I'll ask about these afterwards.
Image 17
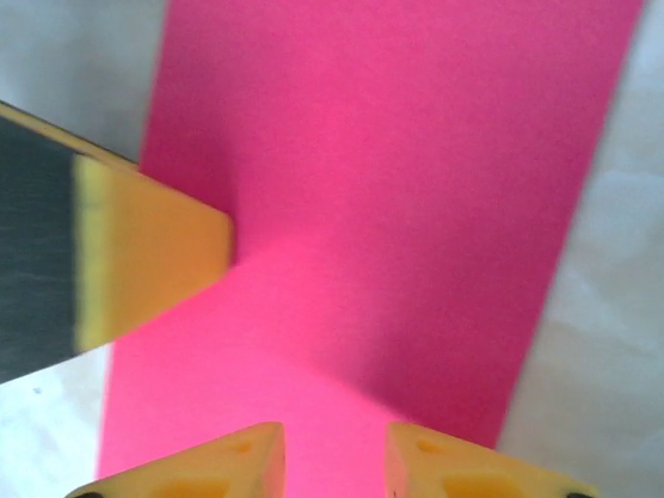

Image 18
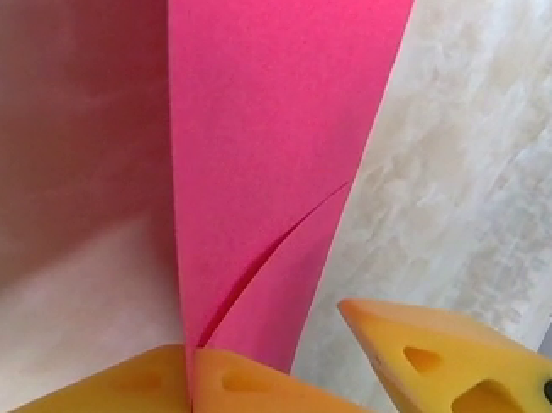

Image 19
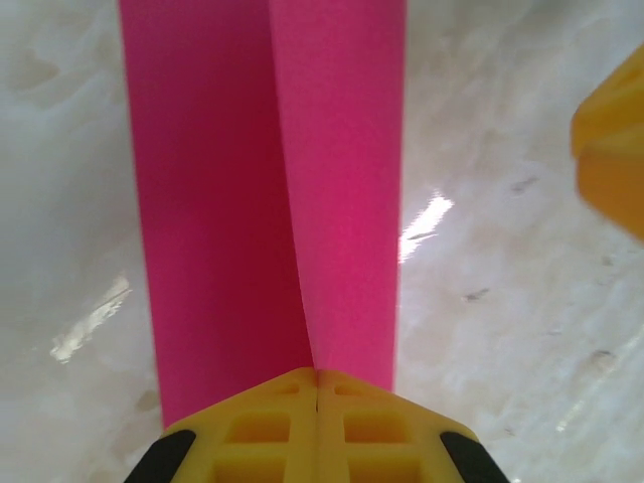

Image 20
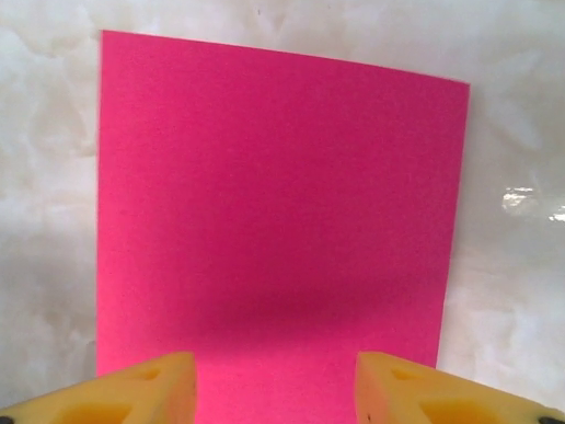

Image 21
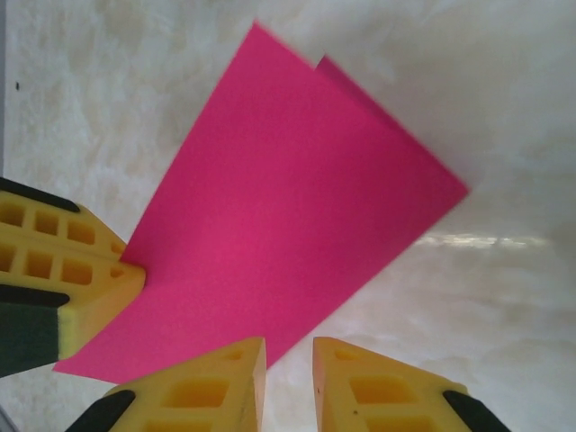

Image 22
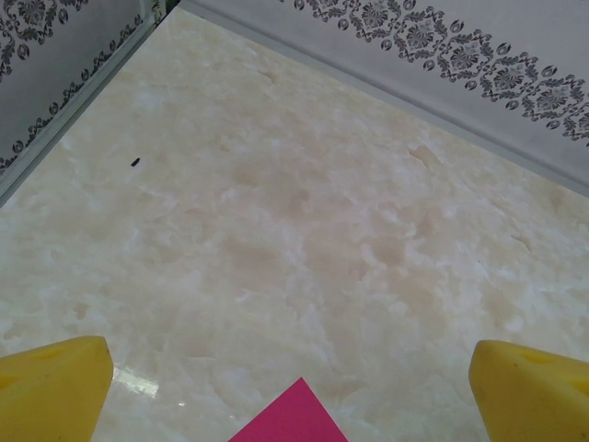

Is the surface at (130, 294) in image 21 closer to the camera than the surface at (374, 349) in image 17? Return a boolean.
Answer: False
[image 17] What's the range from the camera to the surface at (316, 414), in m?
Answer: Approximately 0.115 m.
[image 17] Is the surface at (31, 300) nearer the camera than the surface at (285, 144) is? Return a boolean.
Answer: True
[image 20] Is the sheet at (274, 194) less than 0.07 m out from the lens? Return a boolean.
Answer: False
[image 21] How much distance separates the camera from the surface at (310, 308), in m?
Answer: Approximately 0.163 m.
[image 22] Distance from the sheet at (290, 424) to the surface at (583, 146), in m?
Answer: Approximately 0.507 m.
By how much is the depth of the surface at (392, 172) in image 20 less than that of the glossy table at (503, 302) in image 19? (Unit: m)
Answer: 0.065 m.
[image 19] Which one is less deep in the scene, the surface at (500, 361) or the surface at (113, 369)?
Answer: The surface at (113, 369).
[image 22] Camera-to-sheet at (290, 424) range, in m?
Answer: Approximately 0.299 m.
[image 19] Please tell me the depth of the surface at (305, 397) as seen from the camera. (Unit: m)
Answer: Approximately 0.075 m.
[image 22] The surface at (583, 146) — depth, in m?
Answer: Approximately 0.476 m.
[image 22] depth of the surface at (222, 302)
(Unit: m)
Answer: Approximately 0.326 m.
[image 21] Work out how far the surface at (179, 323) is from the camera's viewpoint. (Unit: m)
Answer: Approximately 0.159 m.
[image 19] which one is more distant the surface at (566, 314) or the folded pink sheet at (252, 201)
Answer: The surface at (566, 314).
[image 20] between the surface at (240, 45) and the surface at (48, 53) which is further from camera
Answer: The surface at (48, 53).
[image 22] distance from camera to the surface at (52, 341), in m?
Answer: Approximately 0.286 m.
